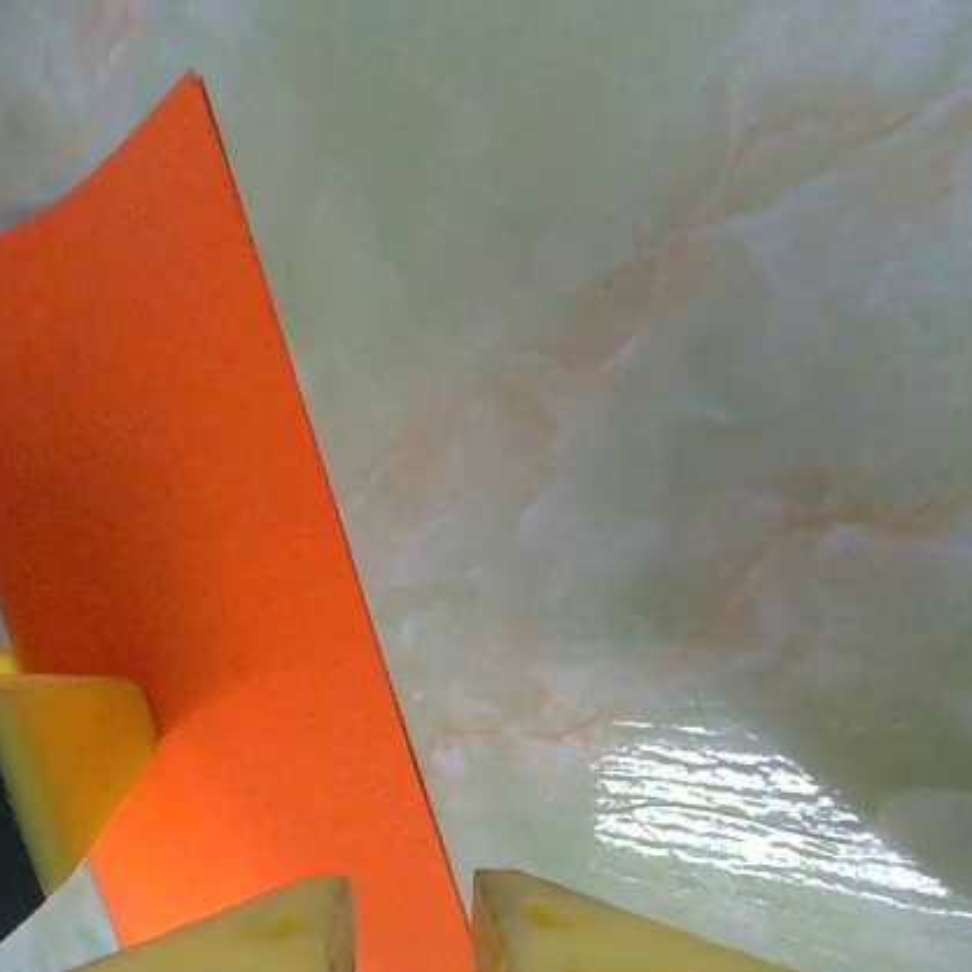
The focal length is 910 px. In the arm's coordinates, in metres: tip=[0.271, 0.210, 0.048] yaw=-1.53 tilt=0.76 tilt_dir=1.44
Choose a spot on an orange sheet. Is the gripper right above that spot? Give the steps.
Orange sheet: at (101, 360)
Going straight down, the gripper lands at: (600, 774)
Error right in the image ~ -0.104 m
Error up in the image ~ 0.048 m
Image right, in the arm's axes = (cos(yaw), sin(yaw)) = (cos(-1.53), sin(-1.53)) = (0.041, -0.999)
Image up, in the arm's axes = (-sin(yaw), cos(yaw)) = (0.999, 0.041)
Move = error right * image right + error up * image up = -0.104 * (0.041, -0.999) + 0.048 * (0.999, 0.041) = (0.044, 0.106) m
Goal = tip + move = (0.271, 0.210) + (0.044, 0.106) = (0.315, 0.316) m
Distance to move = sqrt(0.044**2 + 0.106**2) = 0.115 m
Lined up (within 0.02 m)? 0.115 >= 0.02, so no
